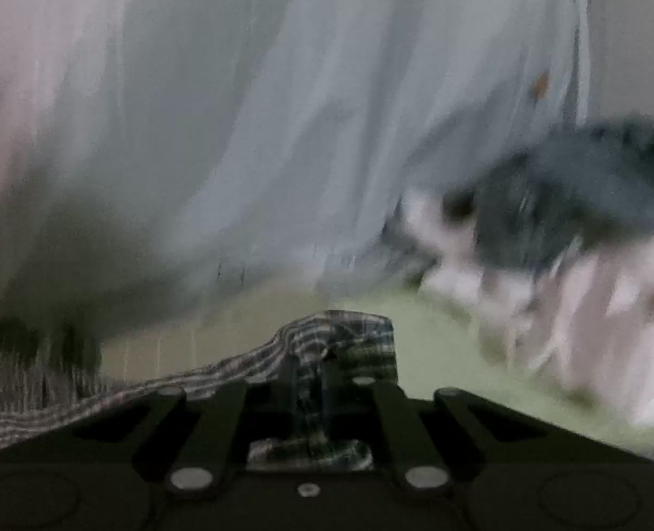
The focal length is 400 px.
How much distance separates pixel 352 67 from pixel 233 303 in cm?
26.1

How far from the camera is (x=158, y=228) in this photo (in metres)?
0.35

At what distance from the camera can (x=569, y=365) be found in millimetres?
228

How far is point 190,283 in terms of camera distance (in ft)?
1.36

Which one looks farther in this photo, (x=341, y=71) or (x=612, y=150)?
(x=341, y=71)

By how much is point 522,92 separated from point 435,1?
0.456 ft

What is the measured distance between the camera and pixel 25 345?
0.36 meters

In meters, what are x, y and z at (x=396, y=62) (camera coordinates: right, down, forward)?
(0.065, -0.187, 0.330)

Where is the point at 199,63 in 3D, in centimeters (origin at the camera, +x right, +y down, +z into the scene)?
(-9.9, -16.0, 27.5)

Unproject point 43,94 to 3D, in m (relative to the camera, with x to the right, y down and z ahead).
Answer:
(-0.222, -0.136, 0.235)

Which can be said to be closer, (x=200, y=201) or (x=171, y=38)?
(x=171, y=38)

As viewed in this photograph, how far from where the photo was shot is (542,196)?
23.2 cm

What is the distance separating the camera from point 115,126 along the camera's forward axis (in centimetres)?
27.3

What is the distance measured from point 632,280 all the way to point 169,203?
372mm

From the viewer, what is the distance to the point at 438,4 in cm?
30.9

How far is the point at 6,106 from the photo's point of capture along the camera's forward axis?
227 mm

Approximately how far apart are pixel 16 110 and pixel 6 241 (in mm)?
123

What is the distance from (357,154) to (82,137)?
0.816 feet

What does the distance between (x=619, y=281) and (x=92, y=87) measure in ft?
1.33

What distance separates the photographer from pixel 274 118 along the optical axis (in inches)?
12.85
